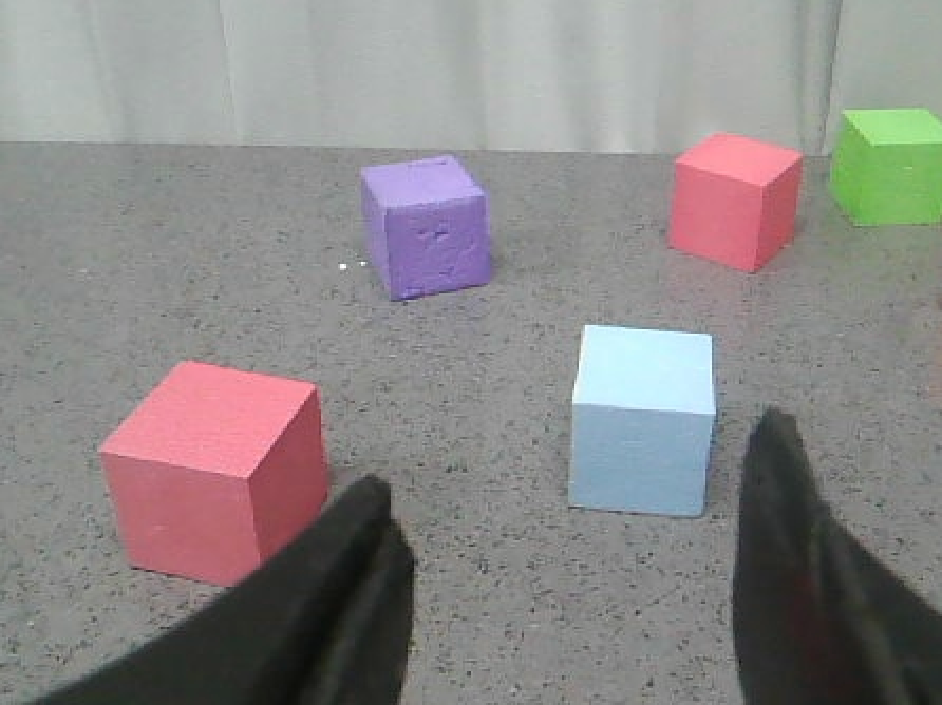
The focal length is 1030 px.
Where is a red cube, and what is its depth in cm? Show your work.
Pixel: (214, 467)
Endpoints: (194, 577), (232, 369)
Size in the image = sqrt((232 - 194)**2 + (577 - 369)**2) = 211 px
True size ~ 8.3 cm
Distance from the camera = focal length * true size / size in the image = 1030 * 8.3 / 211 = 40.5 cm
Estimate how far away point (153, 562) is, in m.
0.41
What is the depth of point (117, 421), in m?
0.50
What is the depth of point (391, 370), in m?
0.54
